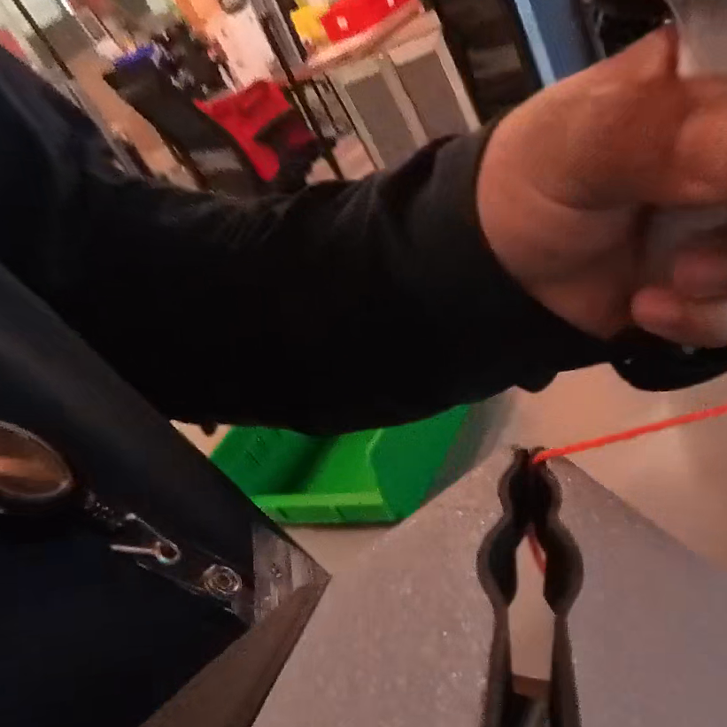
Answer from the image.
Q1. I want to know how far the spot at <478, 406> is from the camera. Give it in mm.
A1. 816 millimetres

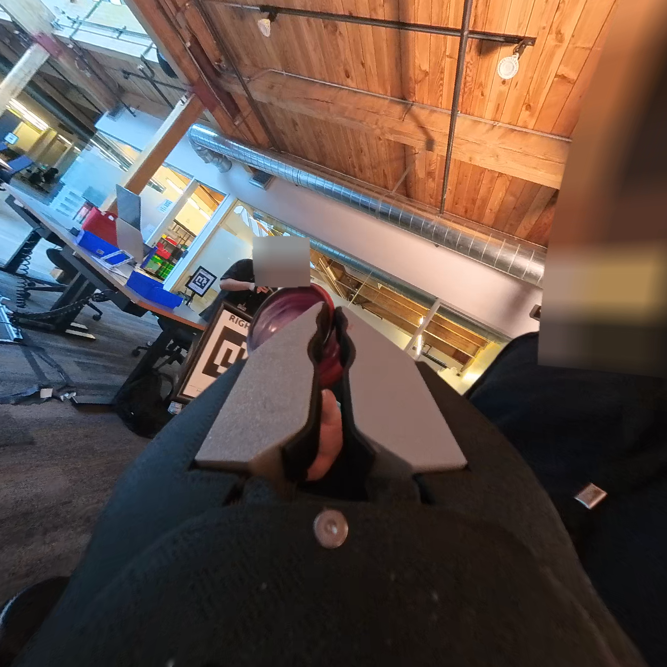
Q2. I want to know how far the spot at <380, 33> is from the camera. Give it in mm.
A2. 2243 millimetres

